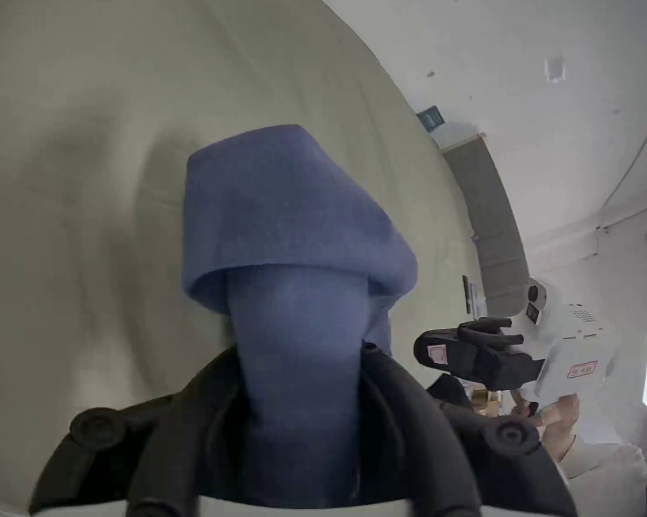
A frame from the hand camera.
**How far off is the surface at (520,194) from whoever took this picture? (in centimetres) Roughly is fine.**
approx. 218 cm

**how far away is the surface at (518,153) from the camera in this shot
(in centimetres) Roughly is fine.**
approx. 153 cm

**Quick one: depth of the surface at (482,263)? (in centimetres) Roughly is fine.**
approx. 121 cm

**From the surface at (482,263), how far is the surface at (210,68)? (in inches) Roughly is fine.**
approx. 57 in

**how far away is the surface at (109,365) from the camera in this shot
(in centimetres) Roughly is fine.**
approx. 8 cm

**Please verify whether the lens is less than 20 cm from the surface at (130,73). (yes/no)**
yes

